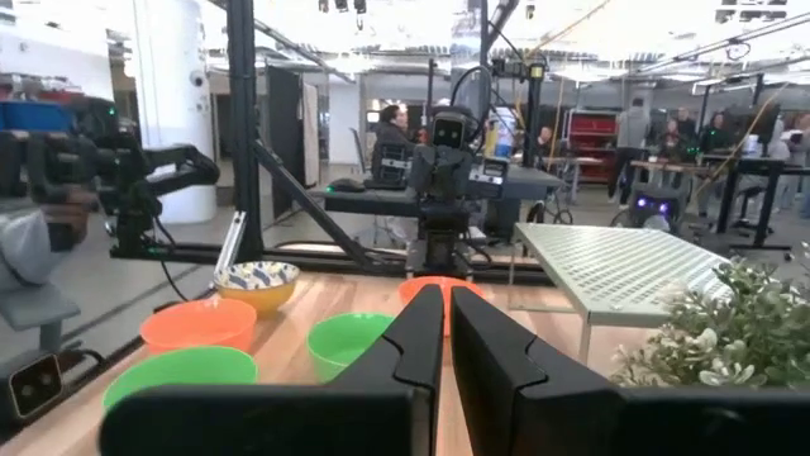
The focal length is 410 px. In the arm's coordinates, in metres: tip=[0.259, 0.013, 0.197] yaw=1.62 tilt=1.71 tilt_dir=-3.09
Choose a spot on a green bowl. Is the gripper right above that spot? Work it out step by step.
Green bowl: pixel (200, 365)
Where the gripper would land: below the picture
Error right in the picture ~ -0.214 m
Error up in the picture ~ 0.283 m
Picture right, in the arm's axes = (cos(yaw), sin(yaw)) = (cos(1.62), sin(1.62)) = (-0.049, 0.999)
Picture up, in the arm's axes = (-sin(yaw), cos(yaw)) = (-0.999, -0.049)
Move = error right * picture right + error up * picture up = -0.214 * (-0.049, 0.999) + 0.283 * (-0.999, -0.049) = (-0.272, -0.228) m
Goal = tip + move = (0.259, 0.013) + (-0.272, -0.228) = (-0.013, -0.215) m
Length of the move = sqrt((-0.272)**2 + (-0.228)**2) = 0.355 m
Lined up (within 0.02 m)? 0.355 >= 0.02, so no
